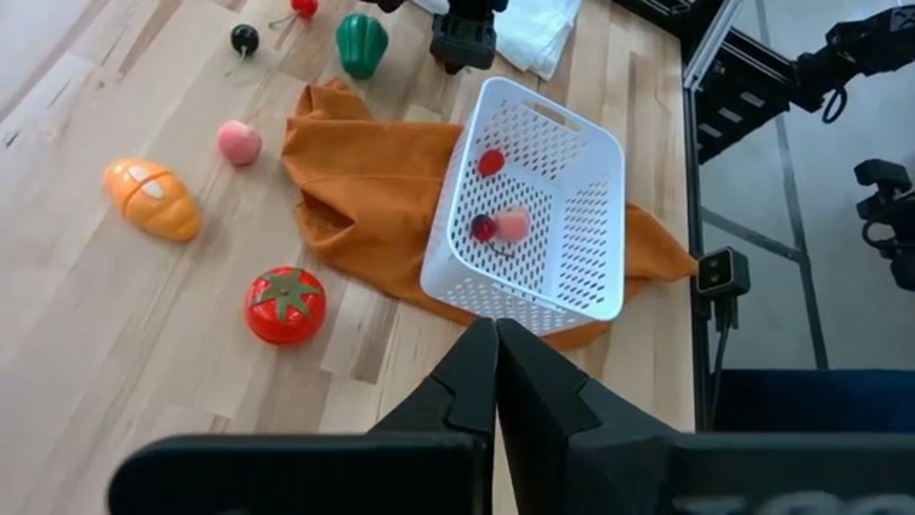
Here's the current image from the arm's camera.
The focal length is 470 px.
### Which horizontal and vertical shift centers the end effector on the green pepper in cm? Roughly is fine.
10 left; 11 up

### is the white basket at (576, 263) more right than the gripper fingers
Yes

### Figure out the distance from the fingertips to the tomato. Give it in cm. Roughly is fine.
23

